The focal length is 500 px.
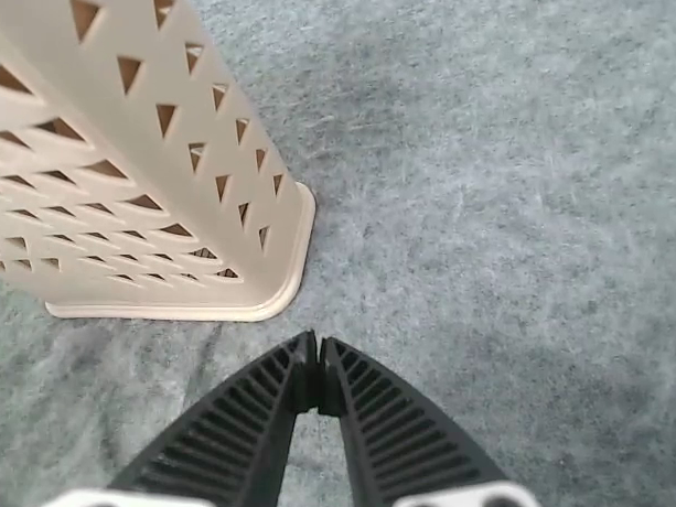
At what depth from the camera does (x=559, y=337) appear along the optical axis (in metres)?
0.171

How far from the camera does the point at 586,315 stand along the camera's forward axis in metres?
0.171

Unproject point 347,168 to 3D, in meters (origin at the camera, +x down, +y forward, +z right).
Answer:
(-0.042, 0.241, 0.005)

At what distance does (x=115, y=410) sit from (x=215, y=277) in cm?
8.0

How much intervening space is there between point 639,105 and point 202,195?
180 millimetres

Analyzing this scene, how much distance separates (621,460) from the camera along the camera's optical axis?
147 millimetres

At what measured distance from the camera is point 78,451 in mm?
211

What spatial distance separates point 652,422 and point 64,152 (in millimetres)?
186

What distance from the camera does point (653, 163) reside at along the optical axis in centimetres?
19.0

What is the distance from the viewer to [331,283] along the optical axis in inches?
8.34

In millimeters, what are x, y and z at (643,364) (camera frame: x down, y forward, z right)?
(36, 158, 98)

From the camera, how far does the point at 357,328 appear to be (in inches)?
7.77

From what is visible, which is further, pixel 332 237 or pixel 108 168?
pixel 332 237

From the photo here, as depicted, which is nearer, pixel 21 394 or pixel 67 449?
pixel 67 449

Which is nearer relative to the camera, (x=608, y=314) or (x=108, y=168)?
(x=108, y=168)

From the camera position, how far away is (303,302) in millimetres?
211

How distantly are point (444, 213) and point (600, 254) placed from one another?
0.061 metres
